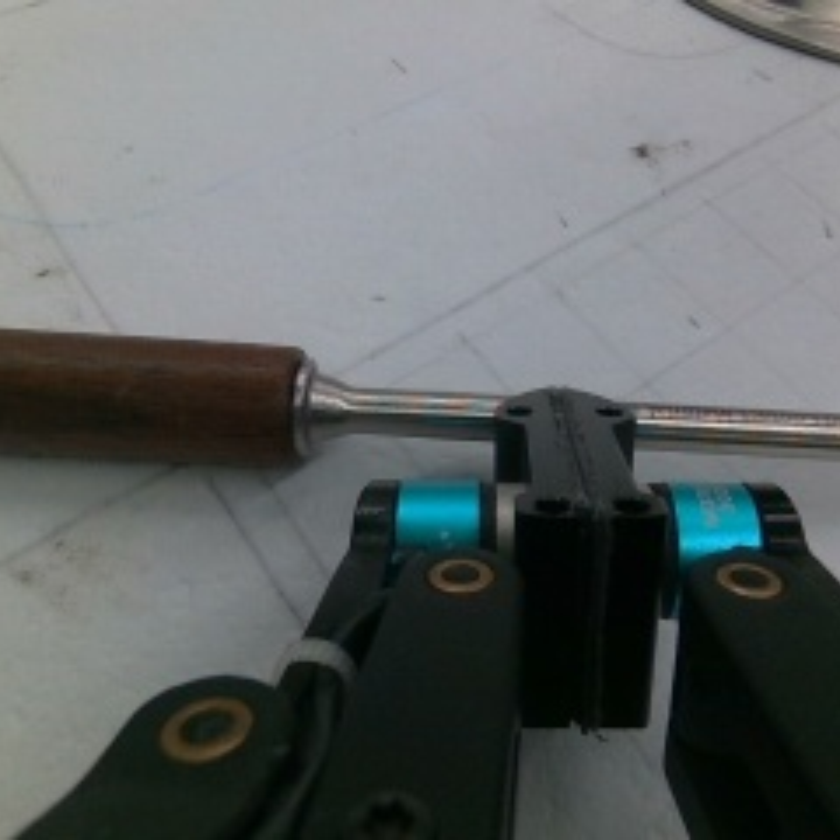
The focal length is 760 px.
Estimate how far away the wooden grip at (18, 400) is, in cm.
10.9
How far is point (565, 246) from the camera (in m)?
0.140
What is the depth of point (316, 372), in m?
0.114
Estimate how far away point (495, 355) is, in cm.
12.6
